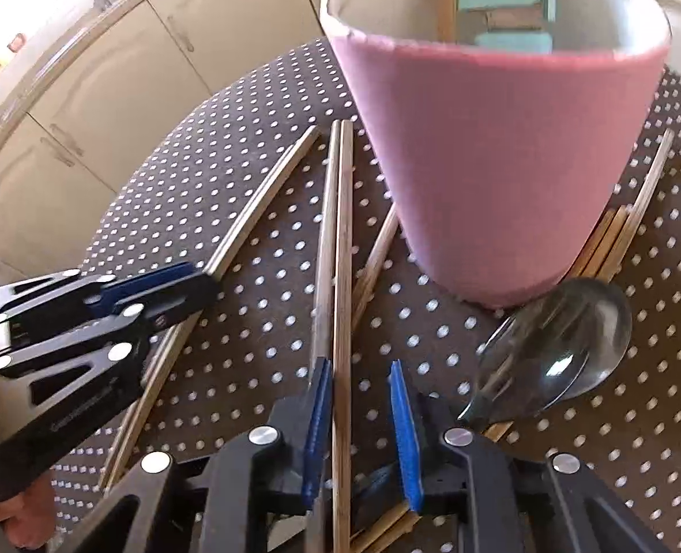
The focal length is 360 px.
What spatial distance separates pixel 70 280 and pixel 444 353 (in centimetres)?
18.9

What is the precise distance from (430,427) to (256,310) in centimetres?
10.4

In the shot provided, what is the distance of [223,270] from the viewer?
0.18m

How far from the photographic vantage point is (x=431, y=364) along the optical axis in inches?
5.08

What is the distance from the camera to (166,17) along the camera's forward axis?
2.312 feet

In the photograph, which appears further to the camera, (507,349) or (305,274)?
(305,274)

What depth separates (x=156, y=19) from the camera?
2.271 feet

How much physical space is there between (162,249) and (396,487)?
183 mm

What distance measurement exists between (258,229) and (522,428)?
0.15 m

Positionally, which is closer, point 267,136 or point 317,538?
point 317,538

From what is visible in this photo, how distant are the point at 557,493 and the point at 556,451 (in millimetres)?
64

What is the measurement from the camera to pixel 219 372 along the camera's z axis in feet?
0.51

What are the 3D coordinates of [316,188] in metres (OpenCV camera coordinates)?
(-0.013, -0.045, 0.181)

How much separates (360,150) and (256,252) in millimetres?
77

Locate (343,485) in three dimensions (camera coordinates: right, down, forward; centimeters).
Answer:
(0.0, 7.6, 11.4)

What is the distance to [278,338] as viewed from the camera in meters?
0.15

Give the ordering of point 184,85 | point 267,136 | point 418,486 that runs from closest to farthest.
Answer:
1. point 418,486
2. point 267,136
3. point 184,85

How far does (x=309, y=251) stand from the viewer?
0.17 meters

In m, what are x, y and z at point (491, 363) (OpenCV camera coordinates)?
(0.054, 0.032, 0.118)

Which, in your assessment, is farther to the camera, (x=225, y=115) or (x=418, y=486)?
(x=225, y=115)

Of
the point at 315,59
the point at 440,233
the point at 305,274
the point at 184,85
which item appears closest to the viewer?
the point at 440,233

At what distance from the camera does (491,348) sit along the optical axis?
12.1 cm

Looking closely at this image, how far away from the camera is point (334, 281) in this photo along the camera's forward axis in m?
0.15
